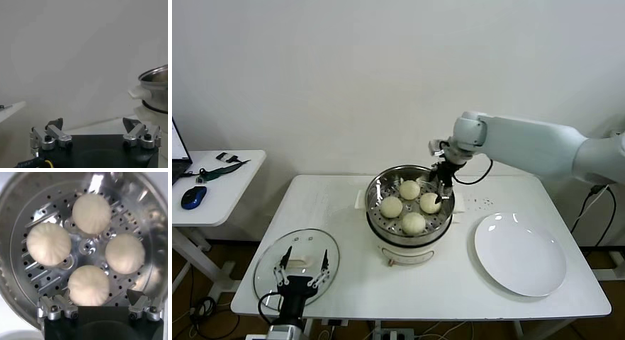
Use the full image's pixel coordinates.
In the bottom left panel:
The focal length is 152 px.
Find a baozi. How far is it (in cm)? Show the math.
Location: (89, 285)
Opposite edges: (68, 285), (109, 285)
Size in the image = 109 - 68 = 41 px
True size ≈ 6.9 cm
Distance from the camera = focal length × true size / size in the image = 152 × 6.9 / 41 = 25.6 cm
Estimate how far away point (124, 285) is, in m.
0.300
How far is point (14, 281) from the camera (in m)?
0.254
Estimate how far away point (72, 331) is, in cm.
13.0
